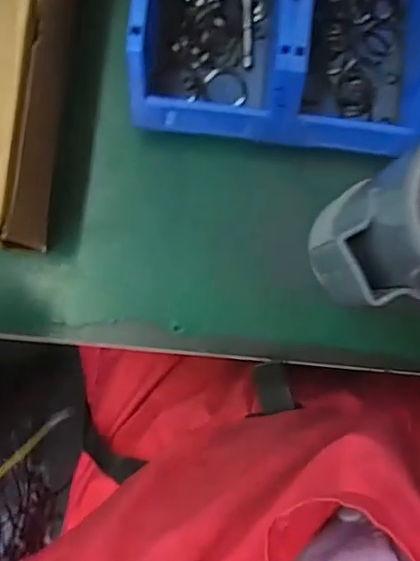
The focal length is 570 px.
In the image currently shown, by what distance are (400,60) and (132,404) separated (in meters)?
0.372

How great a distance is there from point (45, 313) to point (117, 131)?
0.483 feet

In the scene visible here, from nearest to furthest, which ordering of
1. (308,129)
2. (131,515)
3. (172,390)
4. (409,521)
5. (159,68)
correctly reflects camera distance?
(409,521), (131,515), (308,129), (159,68), (172,390)

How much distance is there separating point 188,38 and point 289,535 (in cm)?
36.2

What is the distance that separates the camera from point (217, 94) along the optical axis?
44.0 cm

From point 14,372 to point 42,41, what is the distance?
2.199 feet

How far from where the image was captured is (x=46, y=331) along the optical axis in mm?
431

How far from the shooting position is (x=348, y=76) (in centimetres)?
44.0

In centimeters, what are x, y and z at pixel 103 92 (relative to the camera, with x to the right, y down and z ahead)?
(-8.0, -14.3, 44.1)

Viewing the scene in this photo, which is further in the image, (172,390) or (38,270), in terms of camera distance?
(172,390)

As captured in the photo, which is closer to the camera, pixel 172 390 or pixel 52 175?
pixel 52 175

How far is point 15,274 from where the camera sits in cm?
43.3

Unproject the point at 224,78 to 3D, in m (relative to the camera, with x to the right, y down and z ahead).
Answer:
(0.012, -0.156, 0.439)

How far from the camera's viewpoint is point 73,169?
435 mm

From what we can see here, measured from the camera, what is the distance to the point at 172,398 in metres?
0.515

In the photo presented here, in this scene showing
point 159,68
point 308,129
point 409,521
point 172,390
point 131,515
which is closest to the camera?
point 409,521

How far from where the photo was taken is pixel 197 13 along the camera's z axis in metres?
0.438

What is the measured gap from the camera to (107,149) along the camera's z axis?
0.439 meters

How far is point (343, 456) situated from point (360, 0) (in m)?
0.357

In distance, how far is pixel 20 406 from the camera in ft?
3.068

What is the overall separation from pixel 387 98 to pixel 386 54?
0.035 m

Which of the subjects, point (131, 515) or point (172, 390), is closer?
point (131, 515)

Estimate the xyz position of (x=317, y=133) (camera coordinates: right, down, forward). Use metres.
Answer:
(0.077, -0.104, 0.398)
